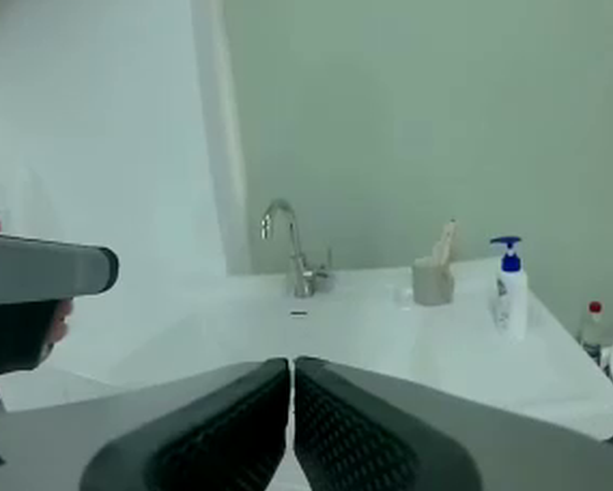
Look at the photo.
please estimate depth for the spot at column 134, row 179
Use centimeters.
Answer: About 101 centimeters.
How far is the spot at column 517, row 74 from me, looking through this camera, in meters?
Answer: About 0.72 meters.
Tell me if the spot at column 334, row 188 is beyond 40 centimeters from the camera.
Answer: Yep.
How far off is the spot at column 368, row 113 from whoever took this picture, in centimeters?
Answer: About 87 centimeters.
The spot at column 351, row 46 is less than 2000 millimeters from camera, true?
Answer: Yep.
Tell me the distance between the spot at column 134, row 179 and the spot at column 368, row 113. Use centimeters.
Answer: About 80 centimeters.
